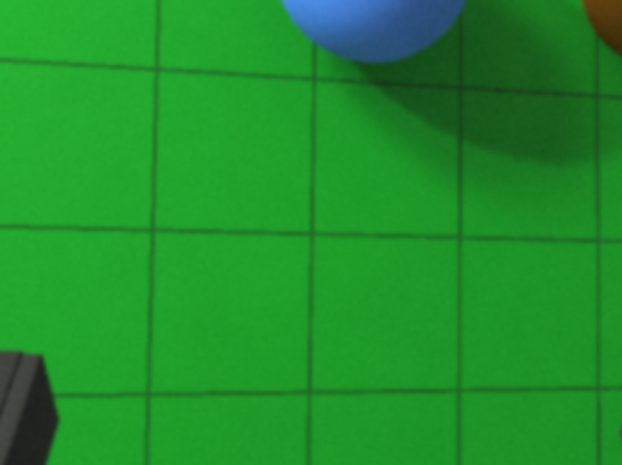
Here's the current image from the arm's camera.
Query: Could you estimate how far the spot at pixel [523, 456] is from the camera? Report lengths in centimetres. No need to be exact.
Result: 31 centimetres.
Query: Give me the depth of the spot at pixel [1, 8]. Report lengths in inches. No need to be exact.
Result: It's roughly 11 inches from the lens.
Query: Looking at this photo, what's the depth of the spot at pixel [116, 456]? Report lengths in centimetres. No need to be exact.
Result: Roughly 29 centimetres.
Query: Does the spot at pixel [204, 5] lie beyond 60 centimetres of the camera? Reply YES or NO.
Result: NO
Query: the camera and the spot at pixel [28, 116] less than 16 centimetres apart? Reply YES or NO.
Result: NO
